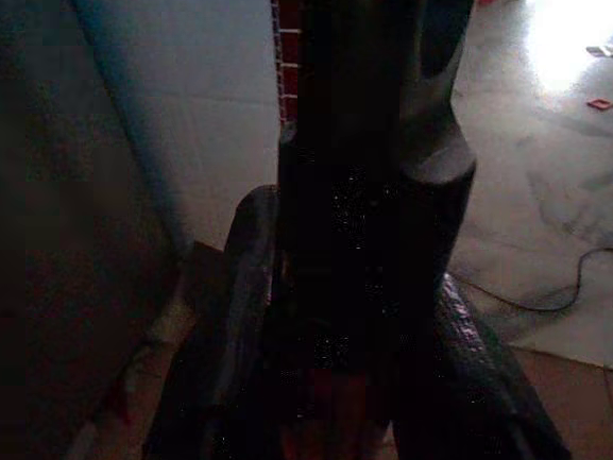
how far away is the spot at pixel [136, 372] from the camera in this shot
0.879m

Camera-wise, the spot at pixel [559, 232] or the spot at pixel [119, 133], which is closer?
The spot at pixel [119, 133]

How far is the spot at pixel [174, 241] from me, looking through this camera?
1.031m

